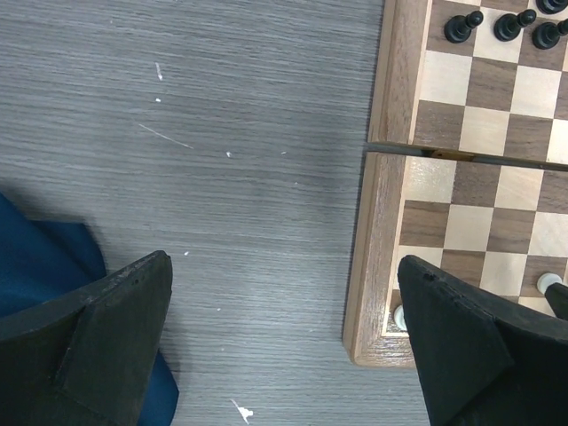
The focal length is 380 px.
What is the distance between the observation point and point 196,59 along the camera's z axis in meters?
0.24

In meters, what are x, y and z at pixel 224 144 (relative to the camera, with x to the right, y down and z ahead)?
(-0.039, -0.045, 0.254)

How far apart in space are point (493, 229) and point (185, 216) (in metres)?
0.20

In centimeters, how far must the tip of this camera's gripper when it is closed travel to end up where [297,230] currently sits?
11.7

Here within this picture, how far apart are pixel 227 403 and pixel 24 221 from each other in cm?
18.3

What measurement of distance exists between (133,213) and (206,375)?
0.415 ft

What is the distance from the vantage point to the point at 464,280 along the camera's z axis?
0.25 meters

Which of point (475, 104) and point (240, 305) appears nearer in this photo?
point (475, 104)

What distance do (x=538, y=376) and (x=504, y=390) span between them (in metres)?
0.01

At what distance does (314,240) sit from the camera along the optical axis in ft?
0.88

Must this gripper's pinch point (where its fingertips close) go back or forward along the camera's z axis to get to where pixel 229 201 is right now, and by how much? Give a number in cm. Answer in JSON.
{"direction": "forward", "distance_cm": 11.0}

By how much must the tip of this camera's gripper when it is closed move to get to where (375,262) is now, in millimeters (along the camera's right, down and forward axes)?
(59, 13, 96)

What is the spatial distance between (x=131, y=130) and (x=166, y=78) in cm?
4.0

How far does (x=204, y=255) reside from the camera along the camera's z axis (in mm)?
263

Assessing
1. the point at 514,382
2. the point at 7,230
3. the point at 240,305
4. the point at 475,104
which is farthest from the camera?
the point at 240,305

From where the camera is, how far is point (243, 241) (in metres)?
0.26

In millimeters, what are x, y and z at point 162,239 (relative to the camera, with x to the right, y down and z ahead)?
(-82, 18, 259)

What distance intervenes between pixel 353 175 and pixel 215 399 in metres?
0.19

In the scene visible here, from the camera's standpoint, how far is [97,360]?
3.61 inches

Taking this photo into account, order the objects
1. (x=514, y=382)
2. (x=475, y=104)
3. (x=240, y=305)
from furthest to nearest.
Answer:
(x=240, y=305) > (x=475, y=104) > (x=514, y=382)

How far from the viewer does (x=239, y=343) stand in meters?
0.27

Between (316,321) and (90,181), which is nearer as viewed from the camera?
(90,181)

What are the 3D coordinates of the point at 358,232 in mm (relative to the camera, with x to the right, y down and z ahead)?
(51, 14, 260)

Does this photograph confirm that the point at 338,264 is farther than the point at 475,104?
Yes

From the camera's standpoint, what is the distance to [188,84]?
0.809 ft

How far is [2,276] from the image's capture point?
0.20m

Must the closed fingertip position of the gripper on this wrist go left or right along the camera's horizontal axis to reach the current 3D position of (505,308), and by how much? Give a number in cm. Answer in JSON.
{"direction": "right", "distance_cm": 5.1}
